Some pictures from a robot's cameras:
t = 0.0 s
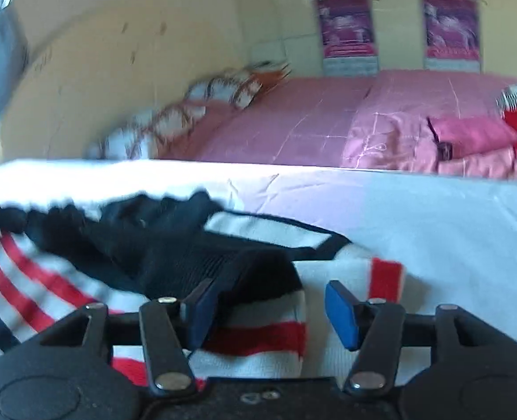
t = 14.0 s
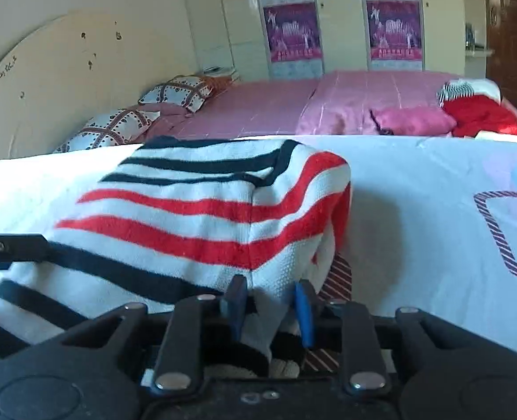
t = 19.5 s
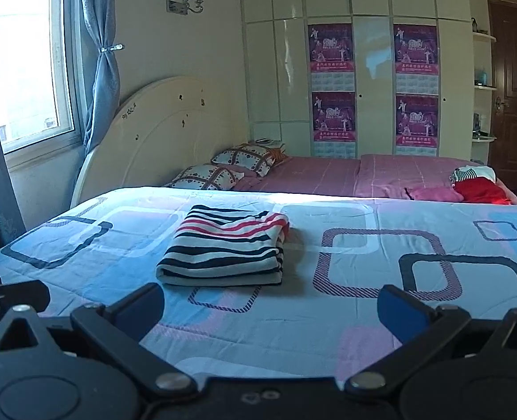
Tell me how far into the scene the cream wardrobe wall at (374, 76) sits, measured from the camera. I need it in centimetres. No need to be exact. 265 centimetres
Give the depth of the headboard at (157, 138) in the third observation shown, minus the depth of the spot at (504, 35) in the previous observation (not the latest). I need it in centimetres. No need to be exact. -27 centimetres
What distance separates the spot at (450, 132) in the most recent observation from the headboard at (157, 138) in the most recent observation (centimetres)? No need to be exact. 250 centimetres
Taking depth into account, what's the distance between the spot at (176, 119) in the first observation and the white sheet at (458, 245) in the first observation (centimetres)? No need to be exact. 122 centimetres
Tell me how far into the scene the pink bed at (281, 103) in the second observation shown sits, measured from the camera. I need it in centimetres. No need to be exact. 157 centimetres
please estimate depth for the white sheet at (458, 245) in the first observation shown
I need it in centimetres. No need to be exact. 22 centimetres
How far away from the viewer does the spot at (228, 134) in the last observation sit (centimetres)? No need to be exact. 264 centimetres
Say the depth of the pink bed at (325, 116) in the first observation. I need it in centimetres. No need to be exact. 133 centimetres
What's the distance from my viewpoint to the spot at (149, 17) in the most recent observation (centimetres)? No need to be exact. 165 centimetres
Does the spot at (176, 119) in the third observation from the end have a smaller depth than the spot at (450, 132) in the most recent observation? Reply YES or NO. YES
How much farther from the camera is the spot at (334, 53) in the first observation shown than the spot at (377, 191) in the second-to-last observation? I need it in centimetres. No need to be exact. 196 centimetres
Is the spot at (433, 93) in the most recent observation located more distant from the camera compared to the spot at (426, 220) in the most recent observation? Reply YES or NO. YES
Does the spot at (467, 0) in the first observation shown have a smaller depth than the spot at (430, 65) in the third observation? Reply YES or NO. YES
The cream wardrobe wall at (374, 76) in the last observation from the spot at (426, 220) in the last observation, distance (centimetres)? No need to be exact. 235 centimetres
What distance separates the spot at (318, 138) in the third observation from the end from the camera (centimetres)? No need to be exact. 117 centimetres
